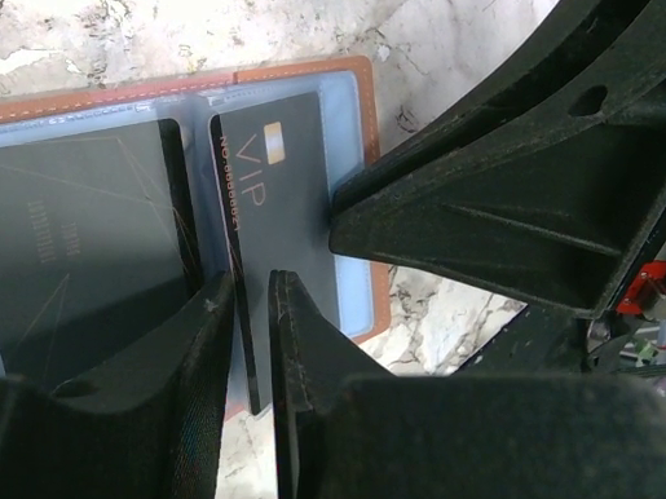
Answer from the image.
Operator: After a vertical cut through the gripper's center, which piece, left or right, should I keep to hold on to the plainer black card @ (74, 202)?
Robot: Left
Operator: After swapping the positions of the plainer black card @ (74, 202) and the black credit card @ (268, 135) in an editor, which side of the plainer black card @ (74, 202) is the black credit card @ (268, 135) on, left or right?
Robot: Left
